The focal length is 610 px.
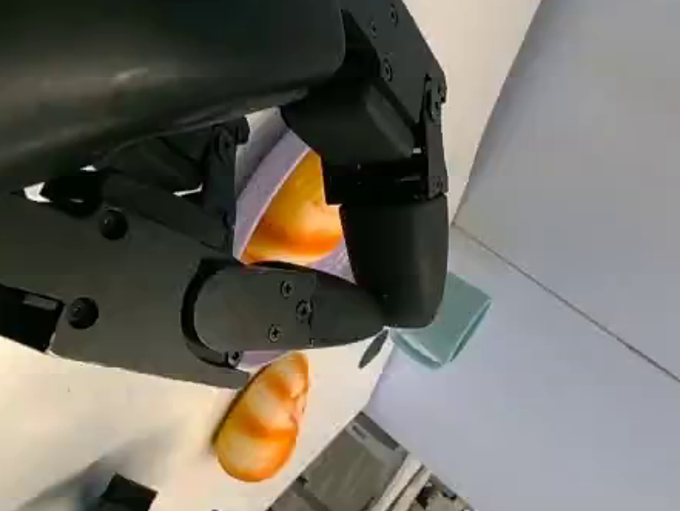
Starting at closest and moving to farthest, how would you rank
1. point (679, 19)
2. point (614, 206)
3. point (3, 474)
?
point (3, 474) < point (679, 19) < point (614, 206)

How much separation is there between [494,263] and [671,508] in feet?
1.044

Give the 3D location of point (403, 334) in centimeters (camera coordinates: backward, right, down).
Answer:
(-59.8, 6.2, 7.7)

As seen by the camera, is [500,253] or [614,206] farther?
[500,253]

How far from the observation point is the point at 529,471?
753 millimetres

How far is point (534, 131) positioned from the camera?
57.1cm

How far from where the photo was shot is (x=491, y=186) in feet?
2.062

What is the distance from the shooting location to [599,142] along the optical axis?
535 millimetres

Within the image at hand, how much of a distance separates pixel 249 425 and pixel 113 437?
121 millimetres

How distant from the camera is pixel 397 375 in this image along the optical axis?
0.845 metres

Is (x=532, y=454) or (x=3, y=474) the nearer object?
(x=3, y=474)

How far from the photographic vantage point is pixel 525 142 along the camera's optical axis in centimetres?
58.2

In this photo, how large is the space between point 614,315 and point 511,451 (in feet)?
0.830

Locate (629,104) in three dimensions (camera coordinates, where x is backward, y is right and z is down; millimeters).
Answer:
(-504, 247, -129)

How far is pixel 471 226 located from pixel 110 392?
0.449 metres

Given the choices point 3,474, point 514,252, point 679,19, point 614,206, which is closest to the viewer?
point 3,474

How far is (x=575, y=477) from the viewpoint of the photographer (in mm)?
709

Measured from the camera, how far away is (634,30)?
18.78 inches

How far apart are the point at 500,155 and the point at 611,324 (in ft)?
0.667

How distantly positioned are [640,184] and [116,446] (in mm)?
464

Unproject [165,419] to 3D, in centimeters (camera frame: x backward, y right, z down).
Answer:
(-39.2, -11.0, 10.4)

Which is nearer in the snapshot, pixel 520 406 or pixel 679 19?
pixel 679 19

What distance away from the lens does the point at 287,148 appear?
0.943ft
